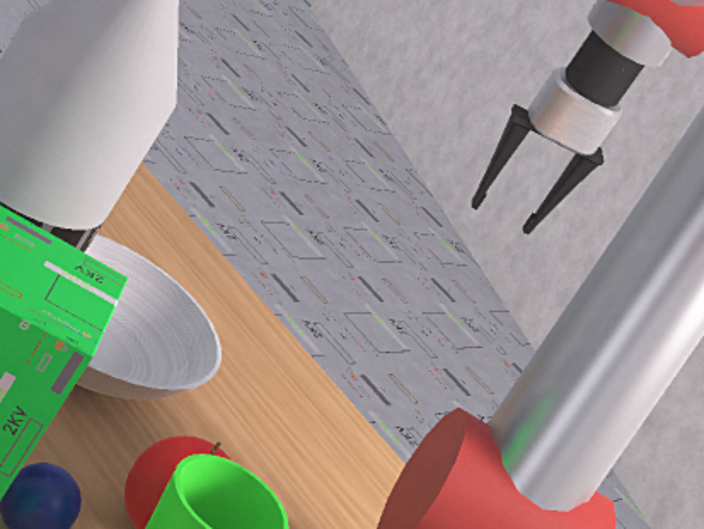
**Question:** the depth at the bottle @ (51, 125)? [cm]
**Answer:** 69.5

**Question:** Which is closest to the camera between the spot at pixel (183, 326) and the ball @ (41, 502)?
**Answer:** ball @ (41, 502)

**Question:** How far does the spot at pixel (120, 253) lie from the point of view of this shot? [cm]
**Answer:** 99.9

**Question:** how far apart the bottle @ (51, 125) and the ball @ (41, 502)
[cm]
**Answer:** 20.1

